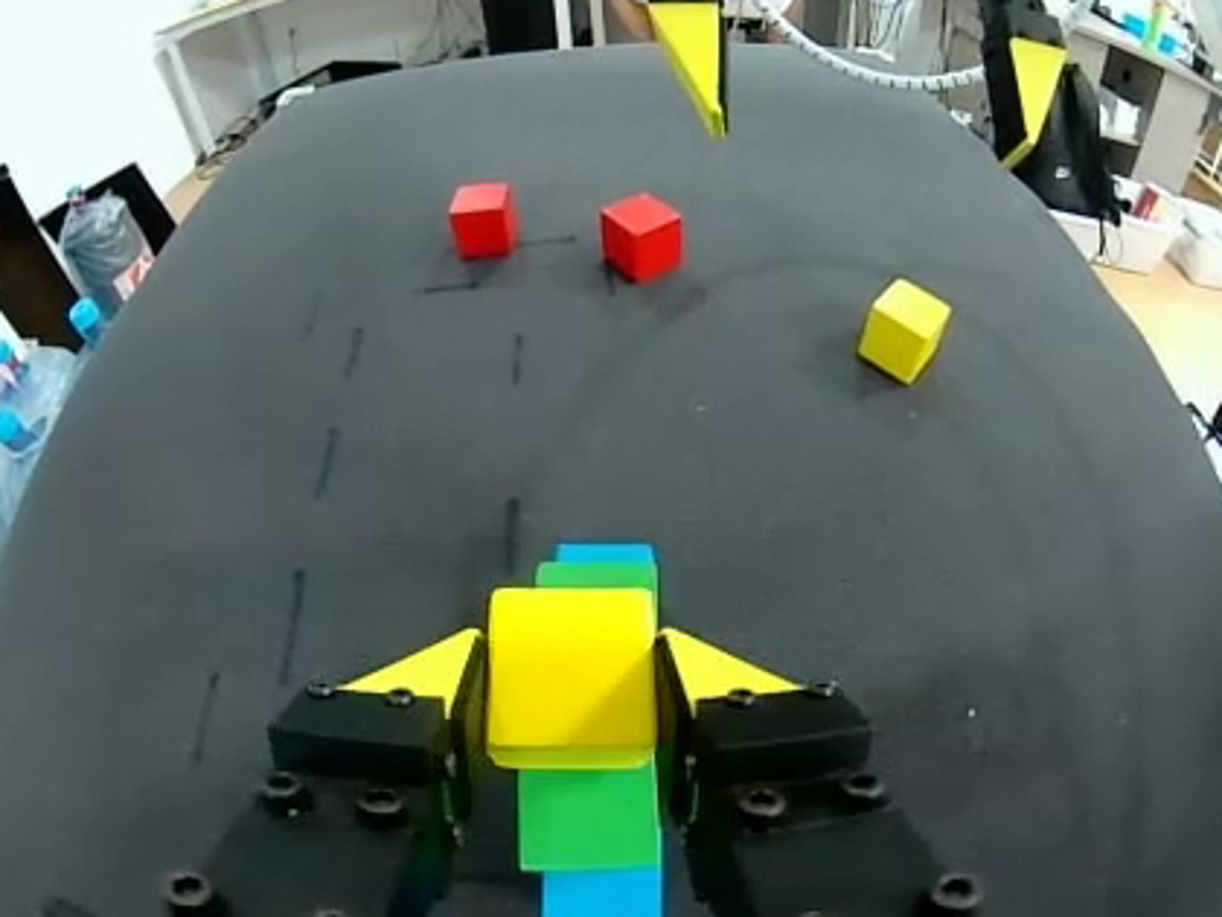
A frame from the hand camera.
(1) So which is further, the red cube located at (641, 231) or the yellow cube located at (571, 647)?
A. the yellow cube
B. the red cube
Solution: B
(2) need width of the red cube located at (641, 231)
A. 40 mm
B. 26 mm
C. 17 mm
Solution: A
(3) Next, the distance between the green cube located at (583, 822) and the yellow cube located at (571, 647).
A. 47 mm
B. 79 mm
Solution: A
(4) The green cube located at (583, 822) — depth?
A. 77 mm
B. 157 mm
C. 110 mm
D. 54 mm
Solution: C
